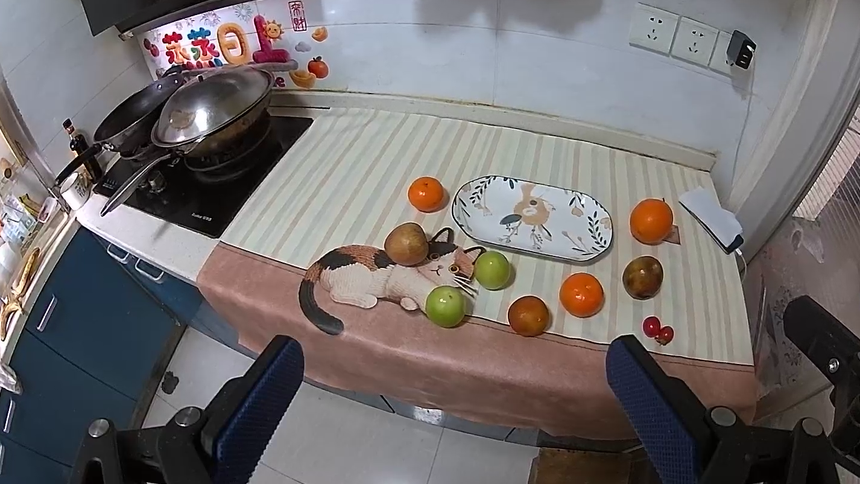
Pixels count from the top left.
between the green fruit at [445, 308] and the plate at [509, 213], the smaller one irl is the green fruit.
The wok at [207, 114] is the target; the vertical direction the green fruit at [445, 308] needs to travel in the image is up.
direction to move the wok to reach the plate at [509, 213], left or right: right
